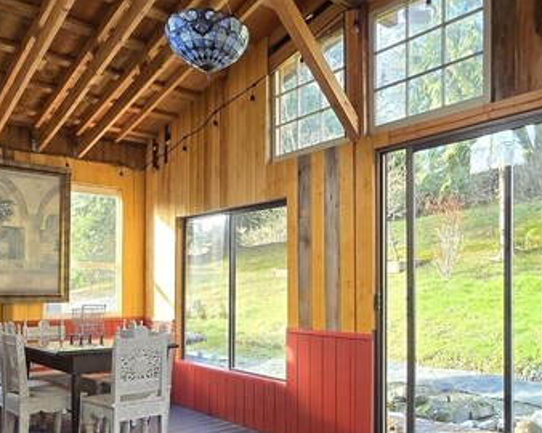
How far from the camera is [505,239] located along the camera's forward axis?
3234 mm

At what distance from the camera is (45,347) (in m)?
4.52

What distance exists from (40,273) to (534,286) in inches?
199

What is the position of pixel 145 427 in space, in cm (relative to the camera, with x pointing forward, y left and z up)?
(430, 103, -173)

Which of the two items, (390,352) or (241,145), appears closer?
(390,352)

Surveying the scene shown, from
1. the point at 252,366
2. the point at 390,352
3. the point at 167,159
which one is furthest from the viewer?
the point at 167,159

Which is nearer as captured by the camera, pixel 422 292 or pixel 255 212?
pixel 422 292

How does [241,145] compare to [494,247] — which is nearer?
[494,247]

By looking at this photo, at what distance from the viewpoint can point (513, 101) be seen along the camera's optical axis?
10.6 feet

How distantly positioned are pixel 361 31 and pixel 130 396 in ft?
10.6

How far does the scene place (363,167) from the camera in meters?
4.12

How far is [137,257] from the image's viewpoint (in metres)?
6.91

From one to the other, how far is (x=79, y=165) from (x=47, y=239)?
3.29ft

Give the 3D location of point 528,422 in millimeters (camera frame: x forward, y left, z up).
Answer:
(2982, -1540, -1227)

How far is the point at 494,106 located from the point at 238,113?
2855mm

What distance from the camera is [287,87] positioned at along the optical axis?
16.7 feet

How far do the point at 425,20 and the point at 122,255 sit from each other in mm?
4529

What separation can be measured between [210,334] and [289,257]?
164 cm

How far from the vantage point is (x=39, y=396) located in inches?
160

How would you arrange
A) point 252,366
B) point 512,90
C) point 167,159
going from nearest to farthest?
1. point 512,90
2. point 252,366
3. point 167,159

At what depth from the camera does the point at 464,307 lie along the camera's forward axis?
344 centimetres

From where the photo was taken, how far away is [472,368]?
131 inches

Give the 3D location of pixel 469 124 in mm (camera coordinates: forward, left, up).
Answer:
(3470, -1269, 575)
